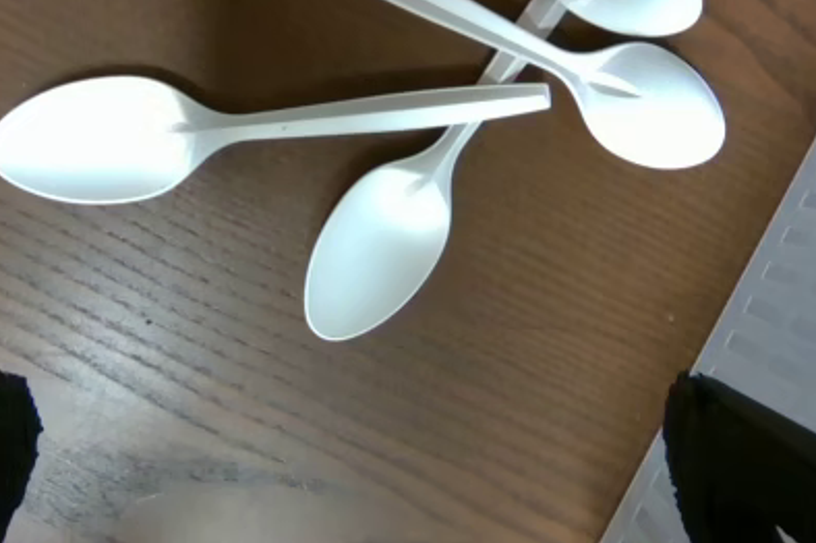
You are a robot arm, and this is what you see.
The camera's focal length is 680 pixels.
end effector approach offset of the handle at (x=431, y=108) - 12.5cm.
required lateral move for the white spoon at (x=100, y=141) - Left.
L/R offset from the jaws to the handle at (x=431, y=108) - Right: 2.8cm.
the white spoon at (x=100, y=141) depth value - 19.8cm.
